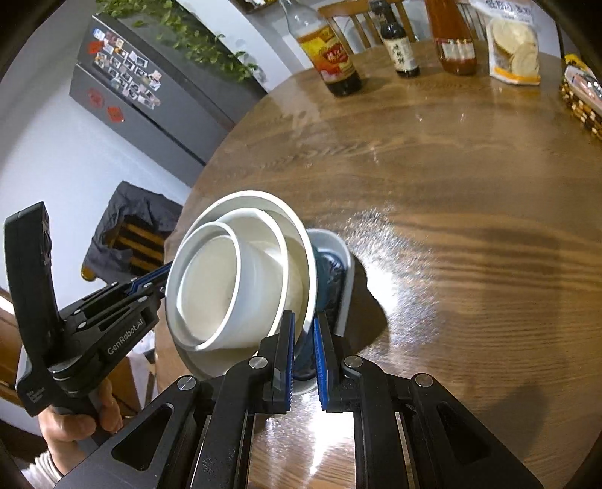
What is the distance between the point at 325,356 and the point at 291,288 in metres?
0.05

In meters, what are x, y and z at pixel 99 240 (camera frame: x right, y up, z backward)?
(-0.807, 0.066, -0.678)

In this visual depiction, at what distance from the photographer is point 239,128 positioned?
514 mm

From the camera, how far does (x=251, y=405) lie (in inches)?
2.40

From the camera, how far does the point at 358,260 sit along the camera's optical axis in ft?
0.68

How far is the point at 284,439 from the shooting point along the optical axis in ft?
0.55

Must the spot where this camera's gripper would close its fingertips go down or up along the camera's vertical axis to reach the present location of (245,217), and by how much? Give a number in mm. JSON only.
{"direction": "up", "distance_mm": 64}

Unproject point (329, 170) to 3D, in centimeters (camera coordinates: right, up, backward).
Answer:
(3.8, 10.8, -27.4)

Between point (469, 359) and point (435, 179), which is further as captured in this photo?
point (435, 179)

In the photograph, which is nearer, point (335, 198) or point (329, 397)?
point (329, 397)

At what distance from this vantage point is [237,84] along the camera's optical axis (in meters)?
1.05

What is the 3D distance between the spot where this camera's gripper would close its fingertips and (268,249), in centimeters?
5.0

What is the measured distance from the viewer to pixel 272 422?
7.12 inches

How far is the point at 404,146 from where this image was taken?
0.23m

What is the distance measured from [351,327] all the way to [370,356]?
3.0cm

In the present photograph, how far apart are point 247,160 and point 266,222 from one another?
0.31 m

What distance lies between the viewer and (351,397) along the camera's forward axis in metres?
0.07

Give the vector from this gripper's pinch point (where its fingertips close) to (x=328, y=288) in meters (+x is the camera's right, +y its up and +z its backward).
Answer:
(0.022, 0.013, -0.047)

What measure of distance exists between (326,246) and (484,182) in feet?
0.57

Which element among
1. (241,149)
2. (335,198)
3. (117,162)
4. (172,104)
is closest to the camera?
(335,198)

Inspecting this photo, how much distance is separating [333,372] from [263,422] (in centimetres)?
17.1

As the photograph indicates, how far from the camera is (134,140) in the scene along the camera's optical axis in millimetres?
1222

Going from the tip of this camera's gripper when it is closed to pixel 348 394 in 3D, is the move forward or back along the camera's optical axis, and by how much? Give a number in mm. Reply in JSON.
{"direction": "back", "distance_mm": 62}

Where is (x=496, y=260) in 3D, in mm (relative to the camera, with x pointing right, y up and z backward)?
(161, -3, -138)

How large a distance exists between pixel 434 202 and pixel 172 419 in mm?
237

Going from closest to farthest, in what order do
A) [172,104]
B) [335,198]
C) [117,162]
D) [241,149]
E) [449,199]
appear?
1. [449,199]
2. [335,198]
3. [241,149]
4. [172,104]
5. [117,162]

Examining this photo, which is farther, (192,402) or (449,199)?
(449,199)
